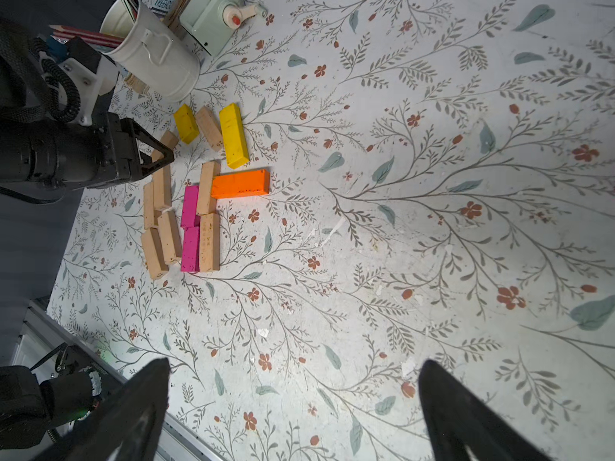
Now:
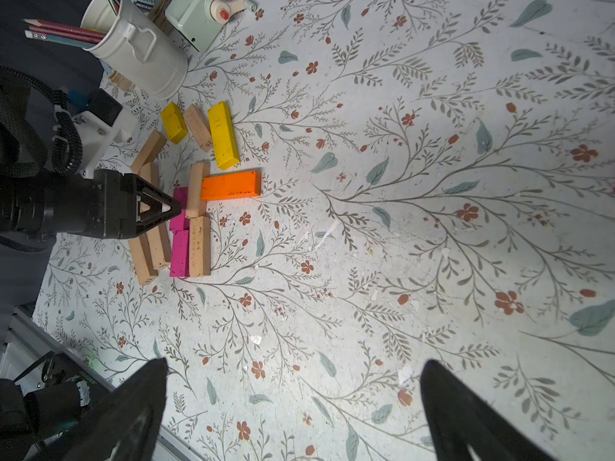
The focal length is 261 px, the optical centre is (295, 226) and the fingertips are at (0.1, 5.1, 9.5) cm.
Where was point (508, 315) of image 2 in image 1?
[510, 309]
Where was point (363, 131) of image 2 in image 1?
[369, 132]
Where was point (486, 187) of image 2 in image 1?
[489, 186]
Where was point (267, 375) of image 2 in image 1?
[273, 367]
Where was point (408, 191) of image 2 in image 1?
[412, 190]
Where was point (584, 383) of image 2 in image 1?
[585, 376]
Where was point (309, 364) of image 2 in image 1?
[315, 357]
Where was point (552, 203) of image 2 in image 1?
[554, 201]
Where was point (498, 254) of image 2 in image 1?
[500, 251]
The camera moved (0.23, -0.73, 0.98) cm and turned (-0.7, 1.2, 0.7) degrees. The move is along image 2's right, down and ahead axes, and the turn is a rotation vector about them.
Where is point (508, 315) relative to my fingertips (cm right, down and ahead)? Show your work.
In image 1: (510, 309)
Lens distortion: small
With the camera's turn undone = (510, 309) rotated by (0.7, -1.2, -0.7) degrees = (501, 302)
Shift in y = 302 - 315 = -13 px
Pixels from centre = 302 - 226 = 76 px
Depth = (focal length × move down - pixels from centre × move ahead) / shift = (261 × (-0.73) - 76 × 0.98) / (-13) = (-190.53 - 74.48) / (-13) = -265.01 / (-13) = 20.4 cm
Right of the camera ≈ 16.8 cm
Down from the camera ≈ 6.5 cm
From the fingertips = (right, down, depth) - fingertips = (16.8, 6.5, 20.4) - (0.1, 5.1, 9.5) = (16.7, 1.4, 10.9) cm
Between the fingers? no
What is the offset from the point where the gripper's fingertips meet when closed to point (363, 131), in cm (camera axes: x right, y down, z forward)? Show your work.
In image 1: (369, 132)
Lens distortion: small
With the camera's turn undone = (369, 132) rotated by (0.7, -1.2, -0.7) degrees = (362, 128)
Shift in y = 128 - 131 = -3 px, too small to triangulate
Depth by eye ≈ 29.2 cm
Right of the camera ≈ 7.6 cm
Down from the camera ≈ -10.0 cm
From the fingertips = (right, down, depth) - fingertips = (7.6, -10.0, 29.2) - (0.1, 5.1, 9.5) = (7.5, -15.1, 19.7) cm
Between the fingers? no
